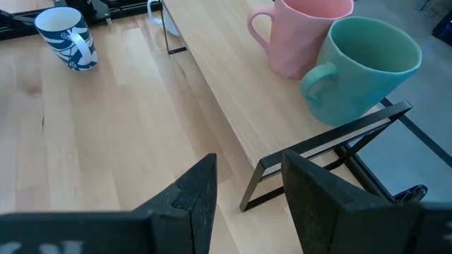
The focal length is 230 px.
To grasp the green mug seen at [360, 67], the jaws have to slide right.
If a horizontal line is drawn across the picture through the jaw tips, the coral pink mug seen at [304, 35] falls above it.
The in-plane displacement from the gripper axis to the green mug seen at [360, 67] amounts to 4.3 inches right and 1.3 inches up.
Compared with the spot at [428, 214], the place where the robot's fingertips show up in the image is higher.
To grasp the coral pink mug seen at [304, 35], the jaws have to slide right.
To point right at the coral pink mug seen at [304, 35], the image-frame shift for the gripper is up.
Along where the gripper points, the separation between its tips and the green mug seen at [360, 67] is 4.5 inches.
